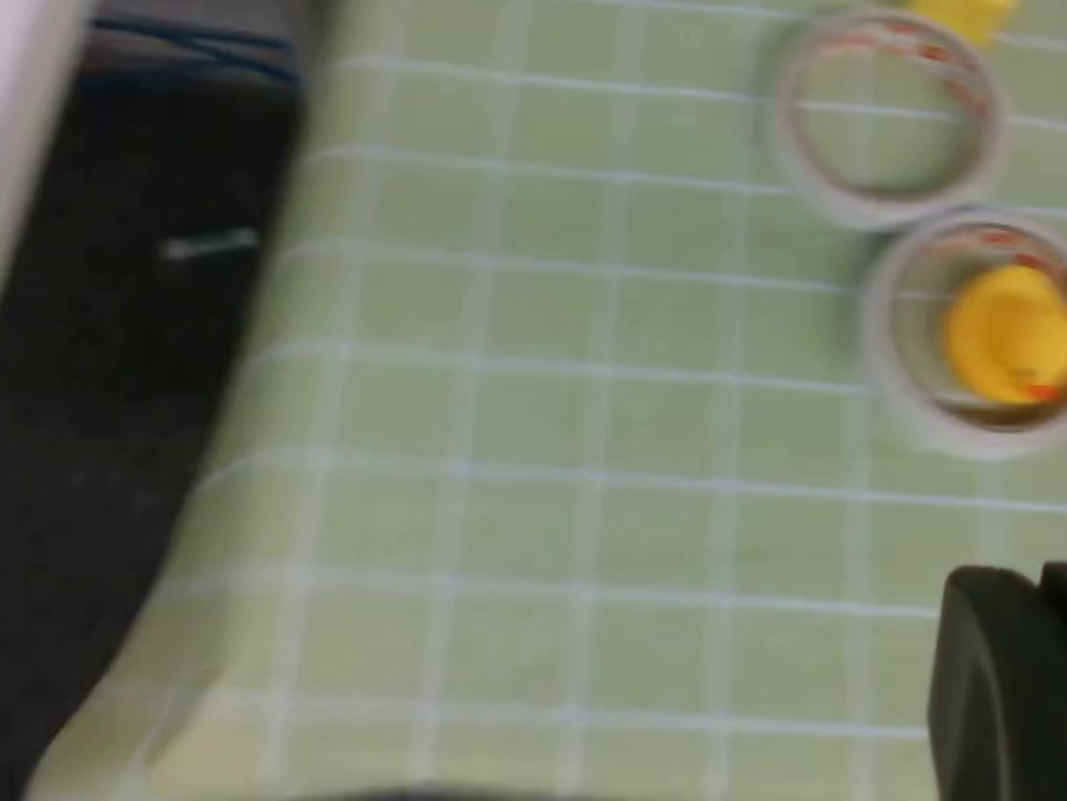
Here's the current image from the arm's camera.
In reality, the yellow duck is 4.5 centimetres wide.
The yellow duck has a depth from the camera of 40.5 centimetres.
